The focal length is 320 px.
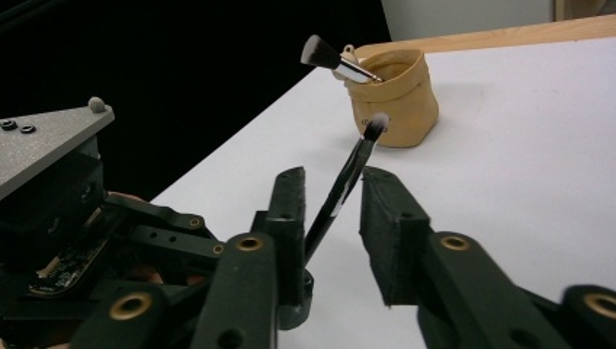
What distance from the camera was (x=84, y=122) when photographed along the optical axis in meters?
0.120

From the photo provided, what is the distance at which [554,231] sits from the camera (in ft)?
0.640

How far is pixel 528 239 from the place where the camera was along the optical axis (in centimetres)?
19.9

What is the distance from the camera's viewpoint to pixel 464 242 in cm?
7.1

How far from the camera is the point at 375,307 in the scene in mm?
210

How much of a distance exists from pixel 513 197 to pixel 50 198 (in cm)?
26.9

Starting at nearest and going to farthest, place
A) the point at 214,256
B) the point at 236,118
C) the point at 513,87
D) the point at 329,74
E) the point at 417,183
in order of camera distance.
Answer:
the point at 214,256 < the point at 417,183 < the point at 513,87 < the point at 329,74 < the point at 236,118

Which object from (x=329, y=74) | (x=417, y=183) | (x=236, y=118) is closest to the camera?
(x=417, y=183)

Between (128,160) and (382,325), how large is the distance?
98.7 centimetres

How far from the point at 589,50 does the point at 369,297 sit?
0.321m

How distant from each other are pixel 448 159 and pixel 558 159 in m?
0.078

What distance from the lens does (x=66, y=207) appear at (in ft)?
0.415

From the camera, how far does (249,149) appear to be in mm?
486

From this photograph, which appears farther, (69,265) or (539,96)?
(539,96)

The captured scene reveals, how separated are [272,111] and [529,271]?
1.501ft

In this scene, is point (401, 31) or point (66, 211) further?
point (401, 31)

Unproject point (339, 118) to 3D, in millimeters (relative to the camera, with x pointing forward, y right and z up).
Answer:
(431, 44, 76)

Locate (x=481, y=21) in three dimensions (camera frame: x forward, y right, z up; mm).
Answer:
(1329, 740, 650)

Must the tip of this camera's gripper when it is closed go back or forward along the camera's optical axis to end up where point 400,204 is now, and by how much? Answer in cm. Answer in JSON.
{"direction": "back", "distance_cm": 3.1}

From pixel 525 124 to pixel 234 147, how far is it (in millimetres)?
394

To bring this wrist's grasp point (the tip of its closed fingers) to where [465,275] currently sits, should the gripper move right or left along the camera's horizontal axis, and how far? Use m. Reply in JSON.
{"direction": "right", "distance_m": 0.021}

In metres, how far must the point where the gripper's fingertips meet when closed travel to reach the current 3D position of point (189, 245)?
0.082

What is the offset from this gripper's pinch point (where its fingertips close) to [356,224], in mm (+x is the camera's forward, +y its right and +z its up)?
(161, 34, -37)

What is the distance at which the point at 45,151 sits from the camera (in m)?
0.109

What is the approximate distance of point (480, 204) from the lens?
233 millimetres

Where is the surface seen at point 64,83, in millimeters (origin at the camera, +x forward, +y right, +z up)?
(828, -642, 240)

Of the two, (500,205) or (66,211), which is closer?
(66,211)
